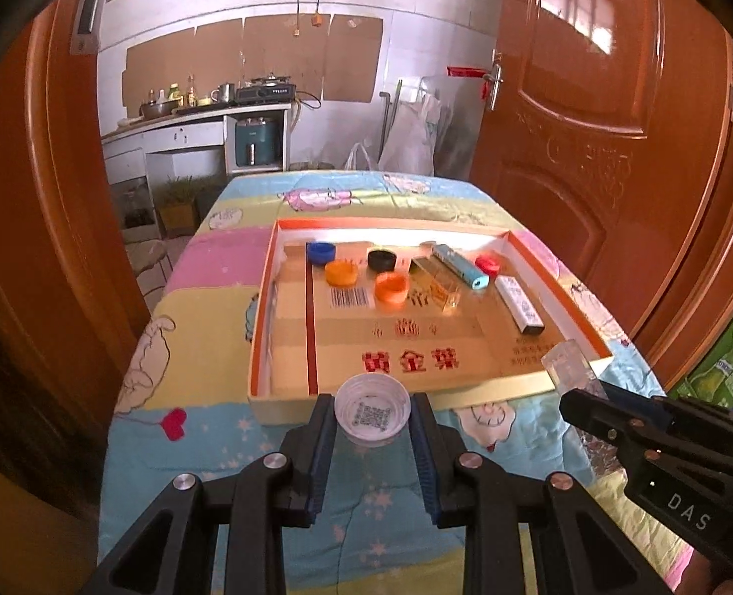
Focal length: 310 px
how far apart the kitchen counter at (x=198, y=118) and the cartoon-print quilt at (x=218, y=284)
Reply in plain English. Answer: The distance of the kitchen counter at (x=198, y=118) from the cartoon-print quilt at (x=218, y=284) is about 1.491 m.
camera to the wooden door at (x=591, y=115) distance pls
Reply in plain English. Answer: The depth of the wooden door at (x=591, y=115) is 0.489 m.
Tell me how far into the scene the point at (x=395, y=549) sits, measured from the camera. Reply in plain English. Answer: The distance between the lens and the point at (x=395, y=549) is 0.124 m.
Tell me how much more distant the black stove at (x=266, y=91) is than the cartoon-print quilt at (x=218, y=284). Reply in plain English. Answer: Depth-wise, the black stove at (x=266, y=91) exceeds the cartoon-print quilt at (x=218, y=284) by 0.949 m.
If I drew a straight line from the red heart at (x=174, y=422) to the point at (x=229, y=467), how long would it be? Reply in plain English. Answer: The vector from the red heart at (x=174, y=422) to the point at (x=229, y=467) has a length of 0.053 m.
